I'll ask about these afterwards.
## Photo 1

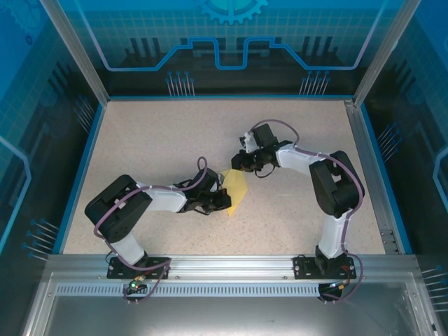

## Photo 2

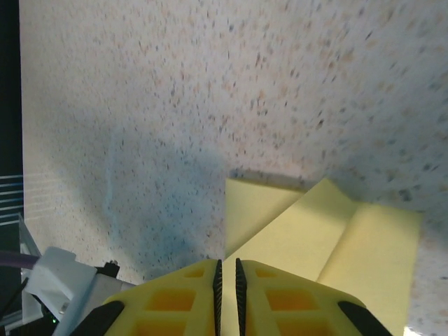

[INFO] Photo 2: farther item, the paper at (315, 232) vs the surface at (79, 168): surface at (79, 168)
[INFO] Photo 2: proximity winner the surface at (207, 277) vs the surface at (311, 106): surface at (207, 277)
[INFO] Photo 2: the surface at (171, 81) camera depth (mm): 196
